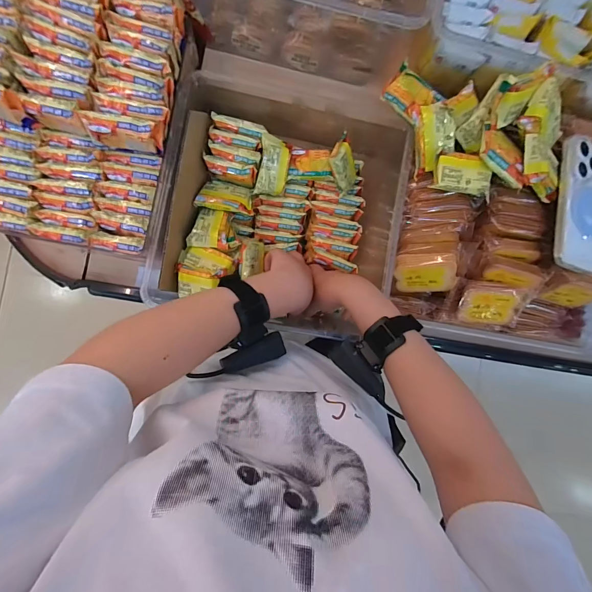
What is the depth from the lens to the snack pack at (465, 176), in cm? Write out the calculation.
Opposite edges: (434, 172), (490, 182)
Real size across the view ≈ 6.7 cm
Size in pixels = √((490 − 434)² + (182 − 172)²) = 57 px
Focal length ≈ 330 px
Distance from the camera = focal length × real size / size in pixels = 330 × 6.7 / 57 = 38.8 cm
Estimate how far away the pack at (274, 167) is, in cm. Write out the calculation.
Opposite edges: (267, 131), (258, 194)
Real size across the view ≈ 9.3 cm
Size in pixels = √((267 − 258)² + (194 − 131)²) = 64 px
Distance from the camera = focal length × real size / size in pixels = 330 × 9.3 / 64 = 48.0 cm
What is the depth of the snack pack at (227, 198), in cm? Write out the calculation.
Opposite edges: (194, 199), (253, 210)
Real size across the view ≈ 8.7 cm
Size in pixels = √((253 − 194)² + (210 − 199)²) = 60 px
Distance from the camera = focal length × real size / size in pixels = 330 × 8.7 / 60 = 47.8 cm
